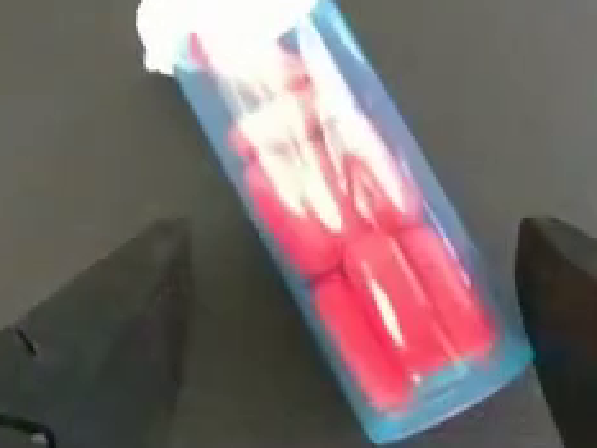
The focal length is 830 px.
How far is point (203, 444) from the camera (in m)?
0.11
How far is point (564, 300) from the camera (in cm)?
9.0
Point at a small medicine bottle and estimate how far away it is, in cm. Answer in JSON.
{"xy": [339, 216], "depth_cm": 10.1}
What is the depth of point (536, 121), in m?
0.13
